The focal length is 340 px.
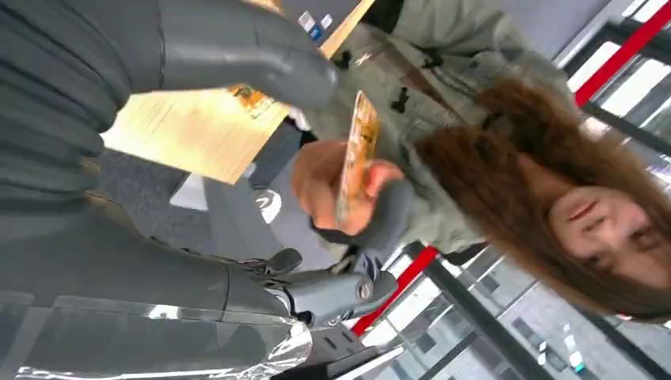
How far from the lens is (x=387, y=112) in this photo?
74.2cm

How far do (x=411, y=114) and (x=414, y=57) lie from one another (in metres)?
0.141

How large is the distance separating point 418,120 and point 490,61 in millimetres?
203

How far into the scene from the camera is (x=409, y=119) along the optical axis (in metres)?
0.722

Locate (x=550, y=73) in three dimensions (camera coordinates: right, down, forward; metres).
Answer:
(0.432, -0.241, 0.685)

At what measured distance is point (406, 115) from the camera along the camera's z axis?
72.6cm

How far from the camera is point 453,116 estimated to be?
2.261 ft

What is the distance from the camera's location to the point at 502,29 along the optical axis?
2.432ft

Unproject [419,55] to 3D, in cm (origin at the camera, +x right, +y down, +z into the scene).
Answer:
(18.6, -30.6, 75.8)

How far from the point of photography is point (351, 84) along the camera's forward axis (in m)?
0.764

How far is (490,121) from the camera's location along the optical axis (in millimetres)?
670

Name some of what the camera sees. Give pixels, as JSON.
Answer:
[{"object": "card", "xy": [353, 158]}]

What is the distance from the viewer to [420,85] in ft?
2.392
